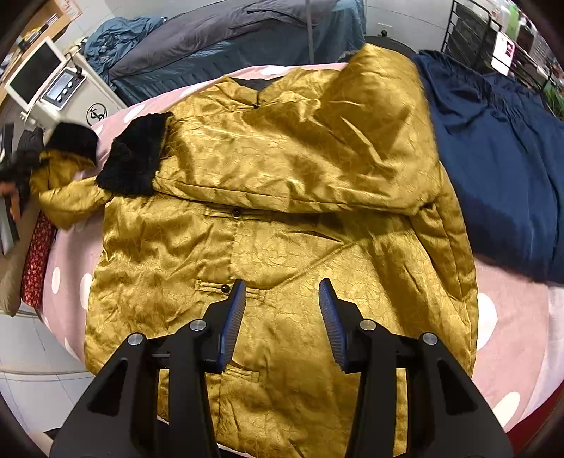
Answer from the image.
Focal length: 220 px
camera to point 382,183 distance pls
0.160 meters from the camera.

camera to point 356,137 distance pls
0.174 meters from the camera.

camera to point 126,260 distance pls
0.261 meters from the camera.

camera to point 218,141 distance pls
0.255 meters from the camera.

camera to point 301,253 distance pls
0.227 meters from the camera.

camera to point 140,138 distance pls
0.255 meters from the camera.

